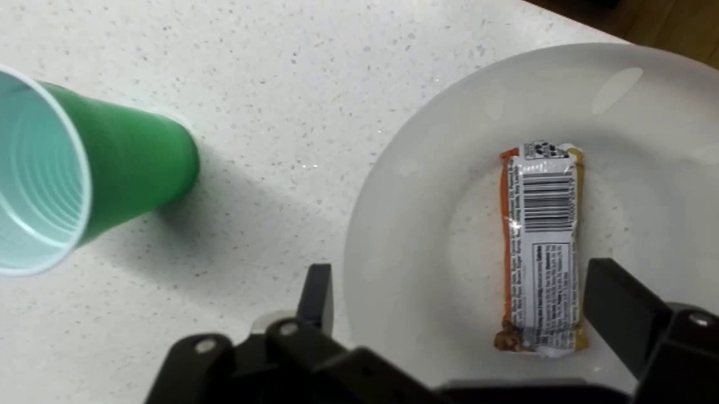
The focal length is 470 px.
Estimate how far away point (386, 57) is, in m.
0.28
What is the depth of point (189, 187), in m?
0.31
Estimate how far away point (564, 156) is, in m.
0.26
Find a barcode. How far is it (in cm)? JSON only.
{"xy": [548, 187], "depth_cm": 25.8}
